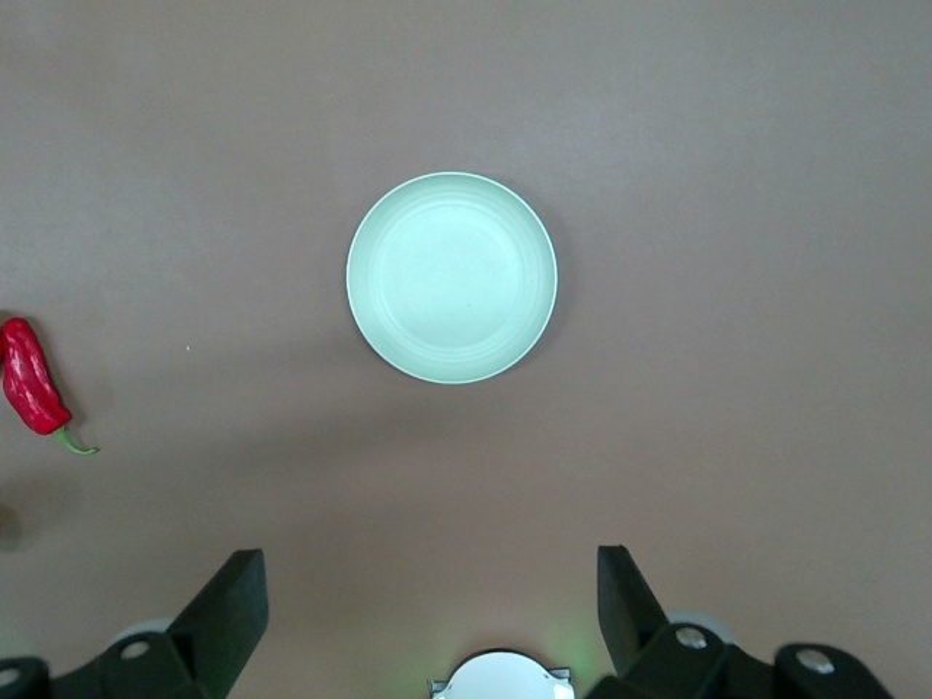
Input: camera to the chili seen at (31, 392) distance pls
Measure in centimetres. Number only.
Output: 62.5
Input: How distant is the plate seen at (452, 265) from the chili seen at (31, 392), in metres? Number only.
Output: 0.492
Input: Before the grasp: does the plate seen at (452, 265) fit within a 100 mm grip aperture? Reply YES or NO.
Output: NO
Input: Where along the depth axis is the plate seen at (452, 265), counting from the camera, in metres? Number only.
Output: 0.610
